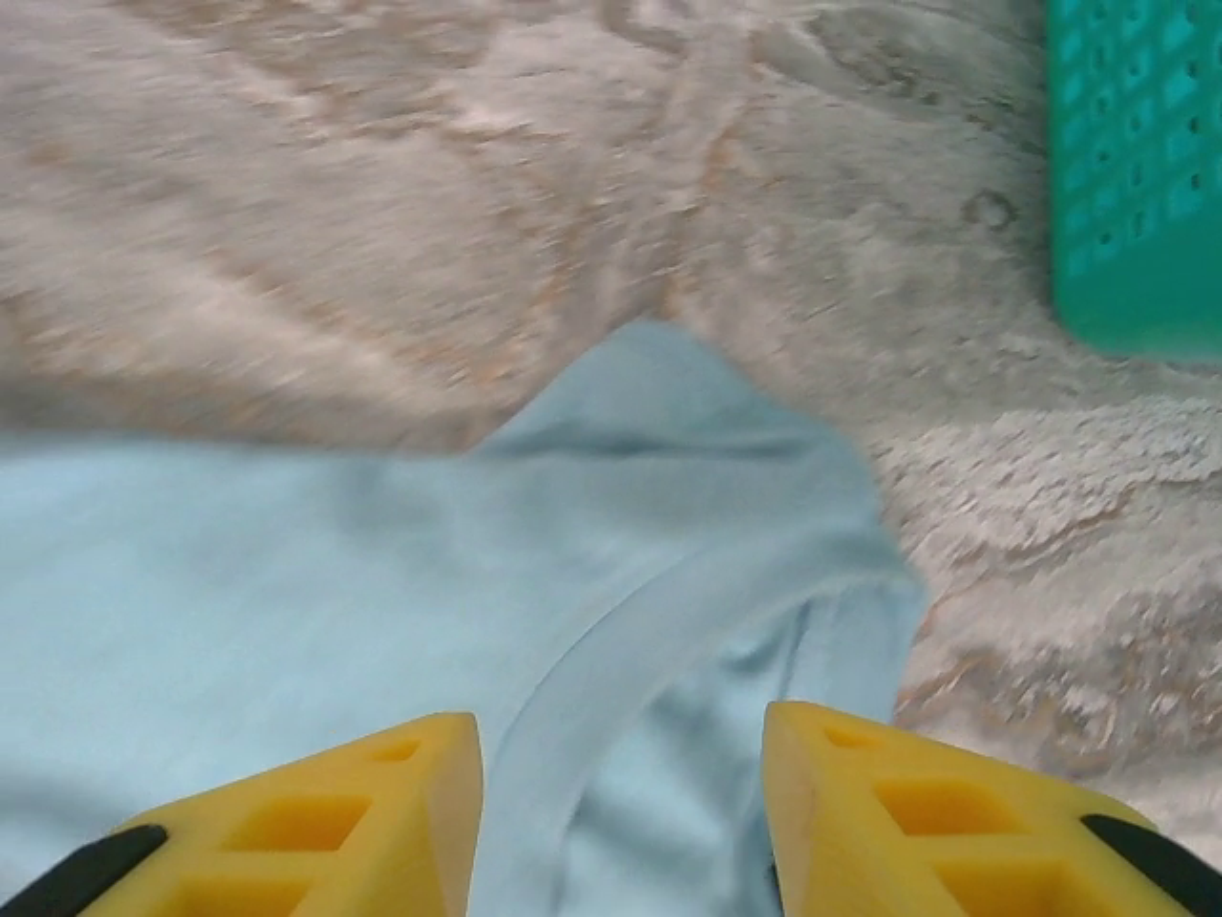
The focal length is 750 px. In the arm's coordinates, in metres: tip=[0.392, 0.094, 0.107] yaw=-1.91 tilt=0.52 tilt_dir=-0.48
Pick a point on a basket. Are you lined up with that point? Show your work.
Basket: pixel (1135, 65)
Going straight down, the gripper lands at: (597, 650)
Offset right in the picture ≈ 0.115 m
Offset up in the picture ≈ 0.121 m
Picture right, in the arm's axes = (cos(yaw), sin(yaw)) = (cos(-1.91), sin(-1.91)) = (-0.333, -0.943)
Picture up, in the arm's axes = (-sin(yaw), cos(yaw)) = (0.943, -0.333)
Move = offset right × picture right + offset up × picture up = 0.115 × (-0.333, -0.943) + 0.121 × (0.943, -0.333) = (0.076, -0.149) m
Target = tip + move = (0.392, 0.094) + (0.076, -0.149) = (0.468, -0.055) m
Length of the move = √(0.076² + (-0.149)²) = 0.167 m
Lined up (within 0.02 m)? 0.167 ≥ 0.02, so no
